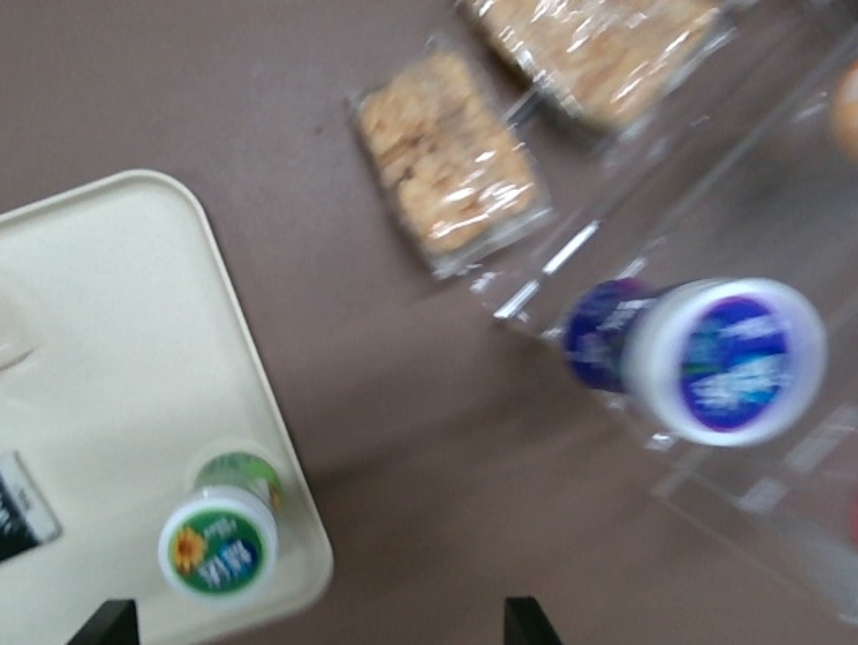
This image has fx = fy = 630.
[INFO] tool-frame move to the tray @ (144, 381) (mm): left 118; up 32; forward 206
